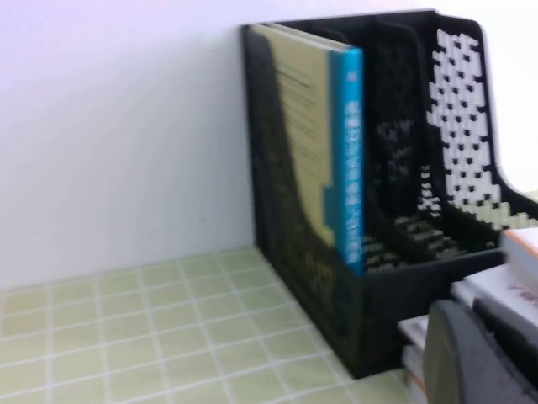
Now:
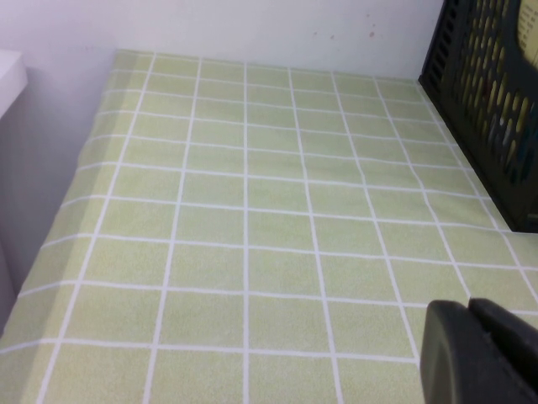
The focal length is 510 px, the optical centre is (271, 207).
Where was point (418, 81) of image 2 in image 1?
[253, 245]
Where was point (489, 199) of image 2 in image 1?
[330, 351]
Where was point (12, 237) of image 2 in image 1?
out of view
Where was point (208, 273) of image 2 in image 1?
out of view
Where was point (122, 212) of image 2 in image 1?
out of view
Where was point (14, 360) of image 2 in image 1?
out of view
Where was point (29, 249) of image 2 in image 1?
out of view
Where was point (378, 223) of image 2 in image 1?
out of view
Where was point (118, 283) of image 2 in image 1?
out of view
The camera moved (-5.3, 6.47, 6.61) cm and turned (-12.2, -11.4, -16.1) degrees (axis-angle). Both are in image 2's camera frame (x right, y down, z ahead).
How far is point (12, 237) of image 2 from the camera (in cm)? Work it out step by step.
In image 1: out of view, so can't triangulate
Estimated depth ≈ 70.2 cm
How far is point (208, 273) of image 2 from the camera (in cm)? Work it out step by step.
In image 1: out of view, so can't triangulate
Estimated depth ≈ 31.8 cm
